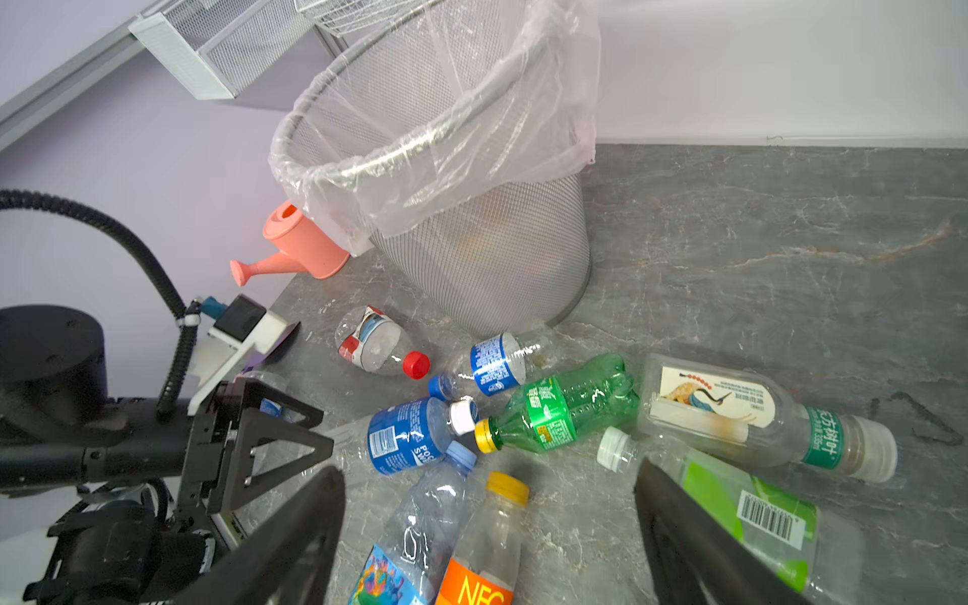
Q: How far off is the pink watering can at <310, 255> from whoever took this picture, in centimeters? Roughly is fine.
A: 62 centimeters
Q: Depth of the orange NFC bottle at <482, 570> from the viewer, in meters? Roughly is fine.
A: 0.27 meters
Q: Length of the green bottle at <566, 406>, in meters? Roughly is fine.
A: 0.16 meters
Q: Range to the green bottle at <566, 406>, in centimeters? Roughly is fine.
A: 31 centimeters
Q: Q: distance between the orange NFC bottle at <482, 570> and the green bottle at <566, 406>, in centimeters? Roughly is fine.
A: 14 centimeters
